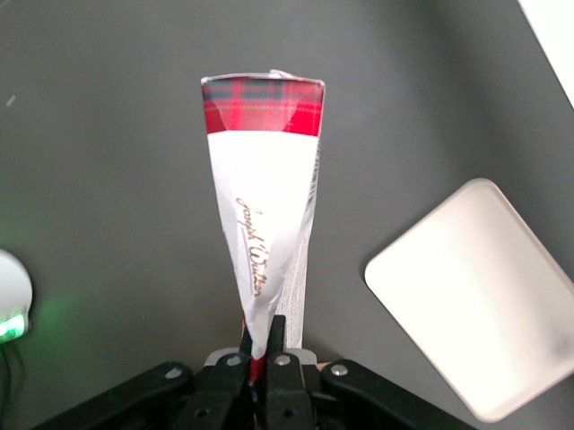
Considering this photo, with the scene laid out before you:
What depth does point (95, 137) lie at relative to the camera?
23.09 inches

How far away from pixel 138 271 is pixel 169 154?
0.711ft

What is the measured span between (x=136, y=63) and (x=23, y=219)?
0.342 metres

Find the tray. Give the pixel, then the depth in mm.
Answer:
(477, 300), 596 mm

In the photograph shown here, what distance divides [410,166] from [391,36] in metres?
0.206

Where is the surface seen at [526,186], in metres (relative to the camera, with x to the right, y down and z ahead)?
(0.387, -0.054, 0.567)

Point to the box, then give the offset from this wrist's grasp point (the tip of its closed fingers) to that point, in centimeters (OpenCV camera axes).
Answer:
[262,225], offset (0.3, -5.0, -4.4)

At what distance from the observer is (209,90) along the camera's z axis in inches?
4.63

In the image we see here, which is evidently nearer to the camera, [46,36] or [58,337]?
[46,36]

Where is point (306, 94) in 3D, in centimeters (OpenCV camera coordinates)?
(0.5, -4.2, 11.6)

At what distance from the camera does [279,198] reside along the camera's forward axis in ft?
0.391

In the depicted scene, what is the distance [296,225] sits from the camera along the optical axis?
0.122m

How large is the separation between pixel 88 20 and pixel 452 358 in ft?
2.754

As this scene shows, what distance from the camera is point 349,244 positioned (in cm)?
59.4

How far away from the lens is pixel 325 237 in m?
0.594

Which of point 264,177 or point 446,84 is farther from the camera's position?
point 446,84

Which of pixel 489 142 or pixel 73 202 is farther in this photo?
pixel 73 202

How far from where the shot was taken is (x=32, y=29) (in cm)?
56.5

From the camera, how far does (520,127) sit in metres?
0.554
